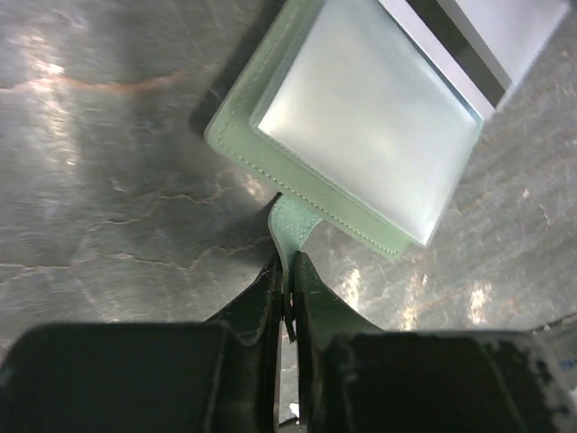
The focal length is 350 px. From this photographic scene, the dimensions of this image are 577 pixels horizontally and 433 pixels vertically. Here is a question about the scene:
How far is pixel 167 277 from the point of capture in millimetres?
135

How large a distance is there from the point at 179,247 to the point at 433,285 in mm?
145

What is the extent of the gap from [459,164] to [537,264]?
0.493 ft

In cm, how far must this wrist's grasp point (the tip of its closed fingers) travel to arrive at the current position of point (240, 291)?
2.4

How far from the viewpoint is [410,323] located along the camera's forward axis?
21.0 cm

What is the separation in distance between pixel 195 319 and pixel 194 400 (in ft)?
0.410

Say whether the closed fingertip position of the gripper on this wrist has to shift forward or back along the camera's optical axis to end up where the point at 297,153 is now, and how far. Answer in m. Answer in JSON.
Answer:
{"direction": "back", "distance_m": 0.038}

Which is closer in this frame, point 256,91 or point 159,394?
point 159,394

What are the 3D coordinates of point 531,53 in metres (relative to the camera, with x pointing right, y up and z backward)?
(0.097, 0.067, -0.143)

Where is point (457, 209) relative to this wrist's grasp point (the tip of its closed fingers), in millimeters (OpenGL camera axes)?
(88, 24, -36)

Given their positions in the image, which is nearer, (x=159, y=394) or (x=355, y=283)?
(x=159, y=394)

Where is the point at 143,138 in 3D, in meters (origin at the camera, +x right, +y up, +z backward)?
(-0.048, 0.025, -0.111)

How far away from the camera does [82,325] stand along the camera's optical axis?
3.4 centimetres

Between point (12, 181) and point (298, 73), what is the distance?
3.56 inches

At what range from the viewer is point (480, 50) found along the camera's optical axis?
13.0 cm

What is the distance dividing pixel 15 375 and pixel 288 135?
3.54 inches

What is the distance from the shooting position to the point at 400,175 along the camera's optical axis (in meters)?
0.131

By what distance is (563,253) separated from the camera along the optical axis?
0.250 meters

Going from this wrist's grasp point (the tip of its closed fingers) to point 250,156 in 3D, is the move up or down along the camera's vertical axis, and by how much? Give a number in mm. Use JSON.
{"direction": "up", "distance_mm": 39}

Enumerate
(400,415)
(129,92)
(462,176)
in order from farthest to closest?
1. (462,176)
2. (129,92)
3. (400,415)

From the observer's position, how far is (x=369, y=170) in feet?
0.409

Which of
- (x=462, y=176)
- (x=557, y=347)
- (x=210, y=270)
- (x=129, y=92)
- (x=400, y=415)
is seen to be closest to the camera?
(x=400, y=415)

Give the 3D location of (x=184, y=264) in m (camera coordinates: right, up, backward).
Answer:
(-0.042, -0.018, -0.135)

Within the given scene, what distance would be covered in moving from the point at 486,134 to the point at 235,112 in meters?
0.128

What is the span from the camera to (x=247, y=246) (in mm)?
143

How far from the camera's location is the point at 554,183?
0.210 meters

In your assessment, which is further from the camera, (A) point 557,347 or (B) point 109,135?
(A) point 557,347
